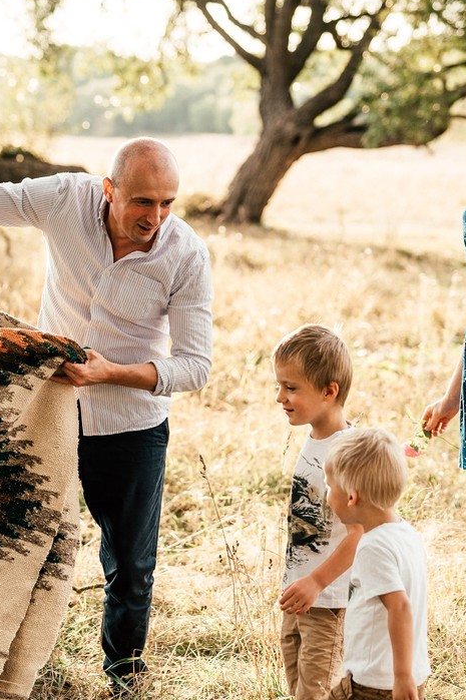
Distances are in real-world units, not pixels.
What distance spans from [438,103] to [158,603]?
13.7m

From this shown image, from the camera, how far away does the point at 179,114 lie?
2556 inches

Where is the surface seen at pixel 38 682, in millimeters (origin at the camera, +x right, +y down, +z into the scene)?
(-713, 1214, 3950)

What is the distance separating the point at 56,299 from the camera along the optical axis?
374 centimetres

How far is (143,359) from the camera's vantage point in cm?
369

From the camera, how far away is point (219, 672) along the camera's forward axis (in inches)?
160

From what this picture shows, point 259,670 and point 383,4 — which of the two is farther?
point 383,4

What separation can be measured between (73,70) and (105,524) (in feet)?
53.3

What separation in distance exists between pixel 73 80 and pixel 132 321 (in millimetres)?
15944

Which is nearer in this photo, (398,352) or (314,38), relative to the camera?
(398,352)

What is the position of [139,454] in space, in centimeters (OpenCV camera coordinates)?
(-32, 35, 365)

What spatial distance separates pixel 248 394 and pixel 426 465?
154 cm

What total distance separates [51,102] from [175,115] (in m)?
48.8

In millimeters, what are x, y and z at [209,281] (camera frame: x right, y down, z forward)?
(-78, -231, 3568)

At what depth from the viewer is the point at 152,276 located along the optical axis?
3564 millimetres

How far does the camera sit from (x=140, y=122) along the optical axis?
204ft

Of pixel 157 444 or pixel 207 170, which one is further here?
pixel 207 170

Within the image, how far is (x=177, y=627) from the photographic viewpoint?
4469mm

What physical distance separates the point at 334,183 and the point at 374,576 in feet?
91.7

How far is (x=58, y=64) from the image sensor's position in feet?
59.1

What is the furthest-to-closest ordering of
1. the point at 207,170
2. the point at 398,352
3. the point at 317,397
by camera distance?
1. the point at 207,170
2. the point at 398,352
3. the point at 317,397

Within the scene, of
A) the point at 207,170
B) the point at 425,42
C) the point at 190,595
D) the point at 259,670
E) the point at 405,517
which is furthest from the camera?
the point at 207,170

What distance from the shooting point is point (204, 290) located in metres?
3.59
